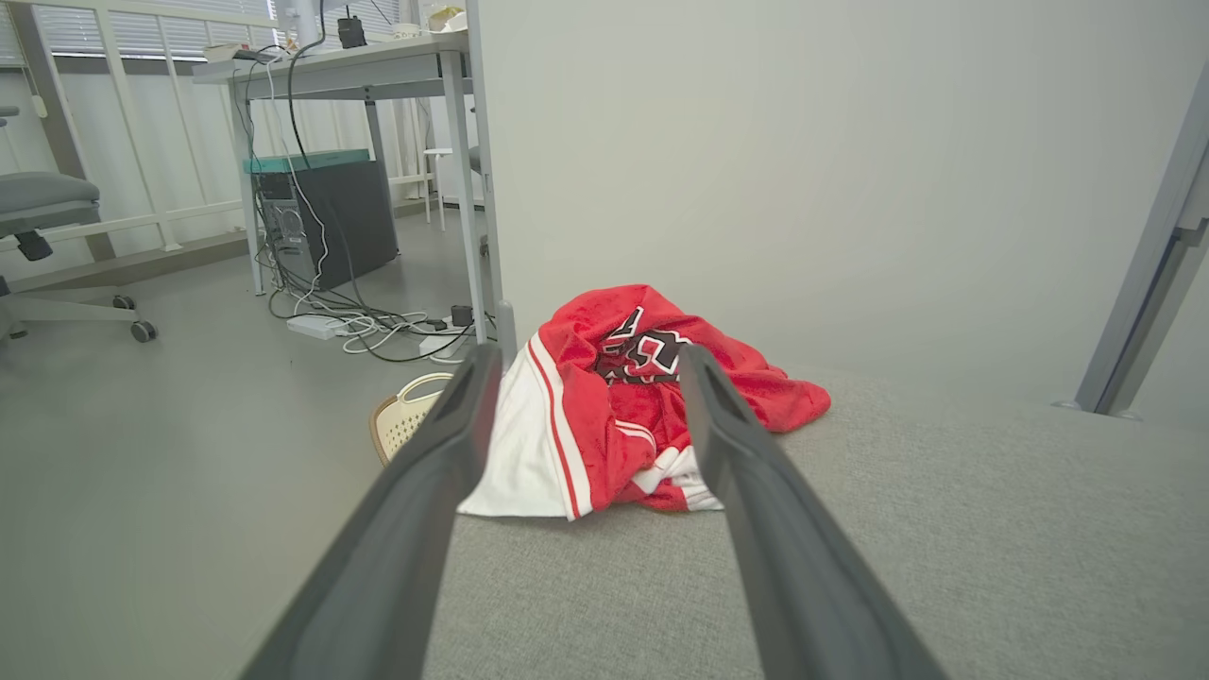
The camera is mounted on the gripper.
Going by the picture, should the pale perforated basket located at (397, 418) be shifted left or right to make it more off-centre? Answer: left
If the robot shifts sideways to the camera's left, does it go away from or toward the dark computer tower? Answer: toward
